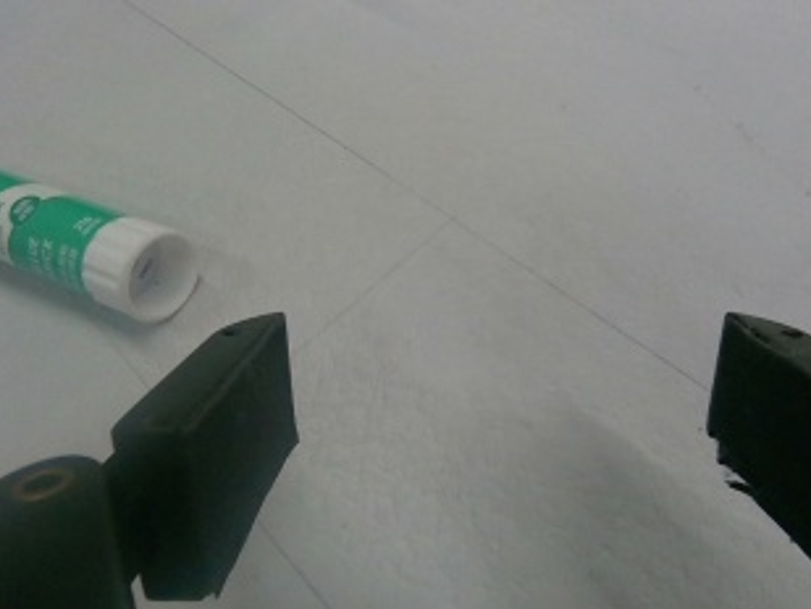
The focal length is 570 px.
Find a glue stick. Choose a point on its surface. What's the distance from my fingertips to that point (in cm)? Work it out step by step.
Where the fingertips would meet: pixel (495, 347), depth ≈ 11.2 cm
Glue stick: pixel (114, 255), depth ≈ 14.1 cm
Forward = object depth − fingertip depth = 14.1 − 11.2 = 2.9 cm
Right of the fingertips ≈ -9.2 cm
Down from the fingertips ≈ -2.1 cm
Distance = √(forward² + right² + down²) = √(2.9² + (-9.2)² + (-2.1)²) = 9.9 cm
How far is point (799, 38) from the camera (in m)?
0.211
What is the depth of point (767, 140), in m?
0.185
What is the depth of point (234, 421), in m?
0.075
